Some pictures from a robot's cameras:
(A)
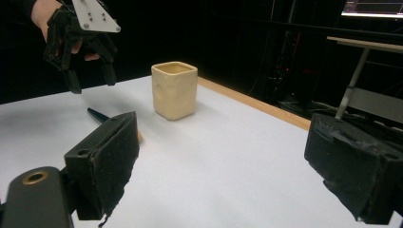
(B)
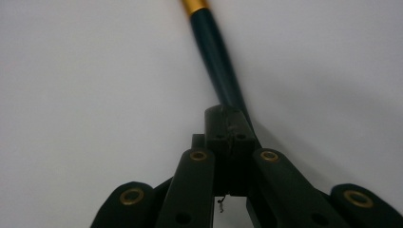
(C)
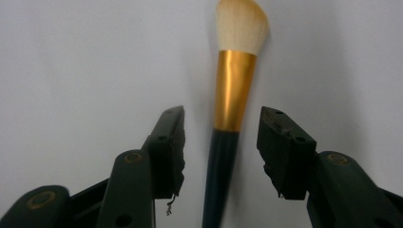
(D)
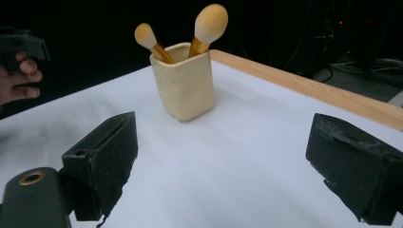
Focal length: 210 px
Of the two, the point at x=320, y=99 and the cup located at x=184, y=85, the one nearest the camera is the cup located at x=184, y=85.
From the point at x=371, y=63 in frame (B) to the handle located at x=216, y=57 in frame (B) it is 8.5 cm.
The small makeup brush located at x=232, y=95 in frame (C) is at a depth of 11.5 cm.
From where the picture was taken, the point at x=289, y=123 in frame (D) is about 32.2 cm away.
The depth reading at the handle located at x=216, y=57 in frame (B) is 9.6 cm.
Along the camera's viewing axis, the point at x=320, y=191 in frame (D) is 22.6 cm out.
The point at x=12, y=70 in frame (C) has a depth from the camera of 13.3 cm.
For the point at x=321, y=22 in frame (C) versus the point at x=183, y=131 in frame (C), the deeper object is the point at x=321, y=22 in frame (C).
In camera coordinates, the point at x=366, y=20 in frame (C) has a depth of 12.2 cm.
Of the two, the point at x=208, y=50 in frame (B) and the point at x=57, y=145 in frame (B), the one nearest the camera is the point at x=208, y=50 in frame (B).
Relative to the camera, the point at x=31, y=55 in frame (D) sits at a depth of 26.7 cm.
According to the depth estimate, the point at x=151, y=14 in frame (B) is 14.5 cm from the camera.
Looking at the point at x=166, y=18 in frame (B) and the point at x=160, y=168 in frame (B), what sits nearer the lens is the point at x=160, y=168 in frame (B).
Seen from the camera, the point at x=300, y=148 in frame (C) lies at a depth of 6.9 cm.
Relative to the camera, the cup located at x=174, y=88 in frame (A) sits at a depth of 41.6 cm.
